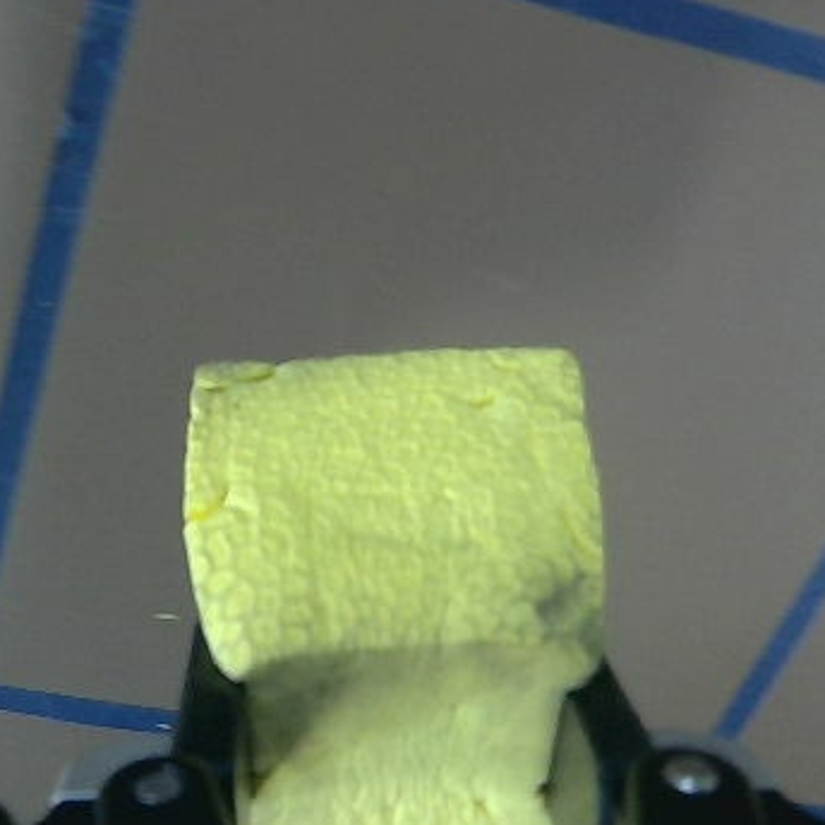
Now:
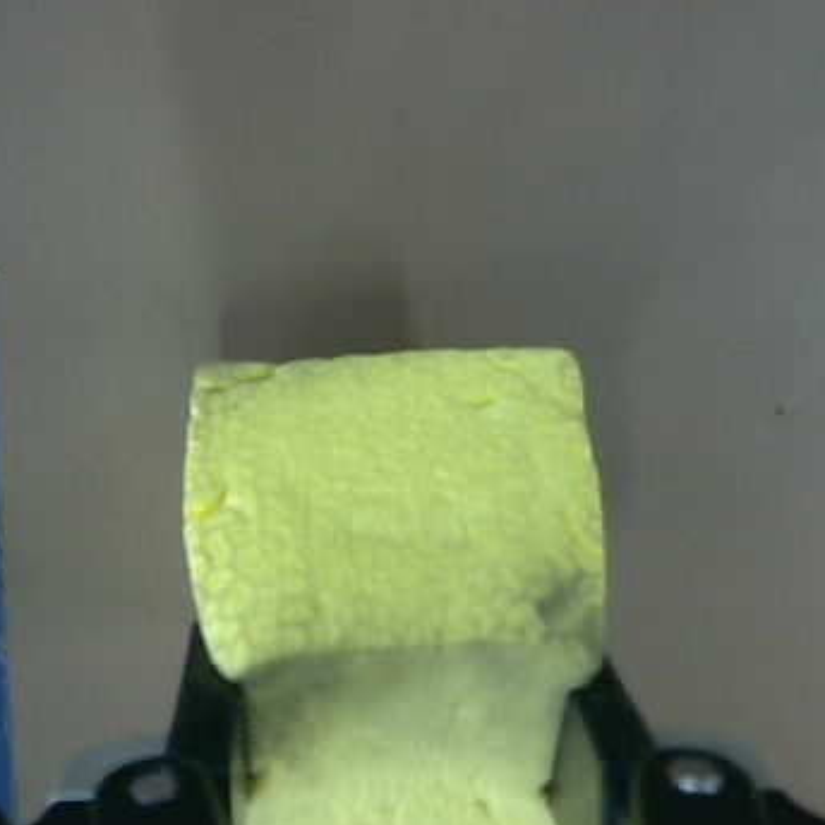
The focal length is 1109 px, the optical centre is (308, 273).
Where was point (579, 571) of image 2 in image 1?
moved
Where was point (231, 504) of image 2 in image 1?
moved
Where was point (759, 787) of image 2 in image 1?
on the gripper
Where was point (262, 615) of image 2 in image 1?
moved
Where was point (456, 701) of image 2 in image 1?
moved
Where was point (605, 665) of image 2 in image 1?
on the gripper
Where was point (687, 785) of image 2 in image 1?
on the gripper
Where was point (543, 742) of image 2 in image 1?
moved
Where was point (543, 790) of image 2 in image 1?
moved
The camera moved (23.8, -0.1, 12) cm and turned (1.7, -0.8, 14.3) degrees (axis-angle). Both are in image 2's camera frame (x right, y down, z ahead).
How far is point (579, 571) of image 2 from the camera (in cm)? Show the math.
Same point in image 1: it moved, so can't triangulate
Depth by eye ≈ 13.5 cm
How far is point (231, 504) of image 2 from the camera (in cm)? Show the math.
Same point in image 1: it moved, so can't triangulate
Depth by eye ≈ 13.9 cm
